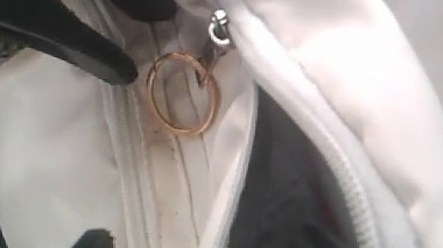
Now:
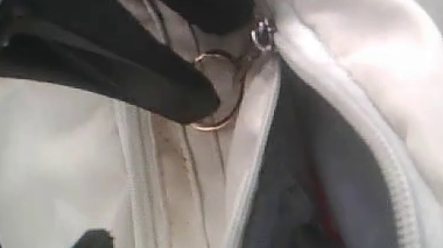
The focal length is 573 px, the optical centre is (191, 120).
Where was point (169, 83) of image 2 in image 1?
moved
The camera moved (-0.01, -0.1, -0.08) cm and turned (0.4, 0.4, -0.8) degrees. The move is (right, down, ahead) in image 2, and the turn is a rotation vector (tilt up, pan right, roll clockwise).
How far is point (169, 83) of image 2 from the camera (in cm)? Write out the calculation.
Same point in image 1: it moved, so can't triangulate
Estimated depth ≈ 13.6 cm
